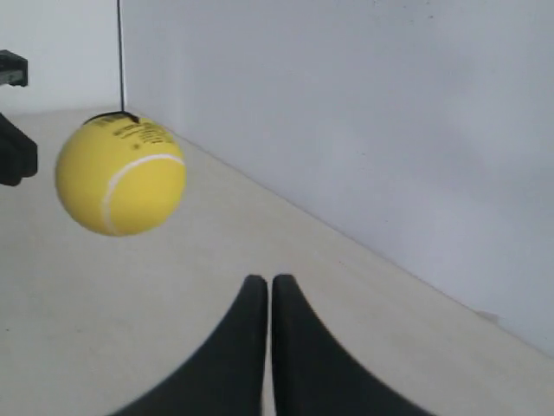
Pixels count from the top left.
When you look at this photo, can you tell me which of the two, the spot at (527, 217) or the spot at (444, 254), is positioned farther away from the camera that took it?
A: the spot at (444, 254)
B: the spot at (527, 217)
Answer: A
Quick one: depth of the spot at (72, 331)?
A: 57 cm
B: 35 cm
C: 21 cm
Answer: B
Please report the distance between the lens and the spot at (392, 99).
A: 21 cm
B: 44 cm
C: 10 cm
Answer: B
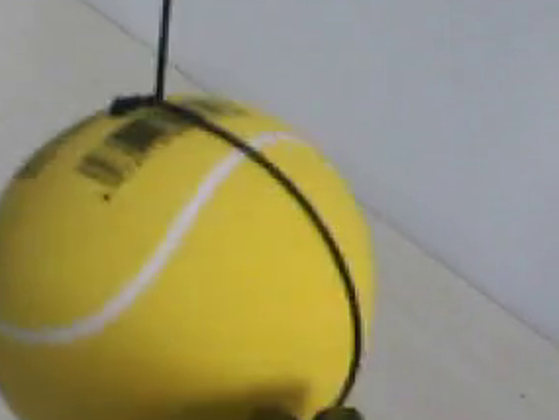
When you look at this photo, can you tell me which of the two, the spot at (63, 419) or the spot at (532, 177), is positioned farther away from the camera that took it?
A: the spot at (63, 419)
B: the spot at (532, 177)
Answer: B
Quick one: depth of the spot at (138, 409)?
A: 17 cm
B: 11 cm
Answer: B
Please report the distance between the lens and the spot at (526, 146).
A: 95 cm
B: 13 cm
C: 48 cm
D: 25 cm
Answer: C
